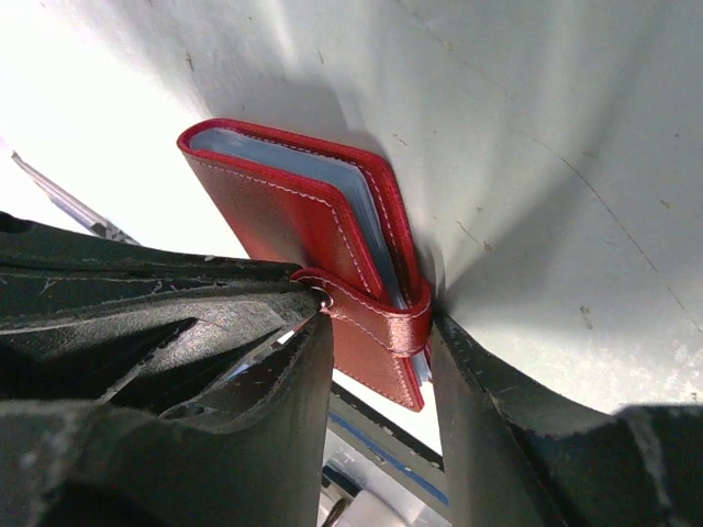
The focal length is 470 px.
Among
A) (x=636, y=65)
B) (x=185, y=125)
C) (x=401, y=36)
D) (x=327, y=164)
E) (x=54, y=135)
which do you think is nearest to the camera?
(x=636, y=65)

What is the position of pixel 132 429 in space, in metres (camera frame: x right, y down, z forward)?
(-0.016, 0.013, 0.036)

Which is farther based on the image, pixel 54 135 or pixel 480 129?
pixel 54 135

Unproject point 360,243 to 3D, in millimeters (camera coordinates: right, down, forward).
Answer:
(2, -5, 118)

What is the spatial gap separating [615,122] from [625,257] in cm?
2.7

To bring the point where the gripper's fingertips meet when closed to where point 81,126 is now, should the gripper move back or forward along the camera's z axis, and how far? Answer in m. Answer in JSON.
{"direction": "forward", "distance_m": 0.133}

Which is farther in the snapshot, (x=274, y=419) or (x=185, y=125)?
(x=185, y=125)

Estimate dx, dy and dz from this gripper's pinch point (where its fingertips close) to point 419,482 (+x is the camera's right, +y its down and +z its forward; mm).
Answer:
(39, 140, 187)

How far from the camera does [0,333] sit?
106 mm

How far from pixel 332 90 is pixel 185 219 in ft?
0.621

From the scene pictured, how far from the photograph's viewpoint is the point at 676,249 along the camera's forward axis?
0.074 m

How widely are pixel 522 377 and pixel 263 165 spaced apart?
8.1 cm

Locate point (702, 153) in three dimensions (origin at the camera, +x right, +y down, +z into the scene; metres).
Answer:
(0.048, -0.015, 0.061)

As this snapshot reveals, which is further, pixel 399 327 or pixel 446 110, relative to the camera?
pixel 399 327

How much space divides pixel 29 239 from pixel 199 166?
47 millimetres

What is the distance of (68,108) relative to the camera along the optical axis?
27.1 centimetres

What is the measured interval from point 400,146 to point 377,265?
3.4cm

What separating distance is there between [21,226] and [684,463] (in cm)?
14.8

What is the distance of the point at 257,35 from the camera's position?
4.37 inches

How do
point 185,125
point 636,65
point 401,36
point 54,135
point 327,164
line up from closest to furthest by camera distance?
point 636,65 → point 401,36 → point 327,164 → point 185,125 → point 54,135

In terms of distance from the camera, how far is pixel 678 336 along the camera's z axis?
3.41 inches

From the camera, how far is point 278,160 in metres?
0.128

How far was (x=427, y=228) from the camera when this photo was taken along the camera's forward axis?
0.119 meters

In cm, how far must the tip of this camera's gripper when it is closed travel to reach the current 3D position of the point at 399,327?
1.7

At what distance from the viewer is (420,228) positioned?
12.1 cm

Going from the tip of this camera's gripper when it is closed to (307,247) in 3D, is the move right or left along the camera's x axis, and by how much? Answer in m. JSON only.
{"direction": "left", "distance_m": 0.022}

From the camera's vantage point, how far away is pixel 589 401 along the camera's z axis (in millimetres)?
123
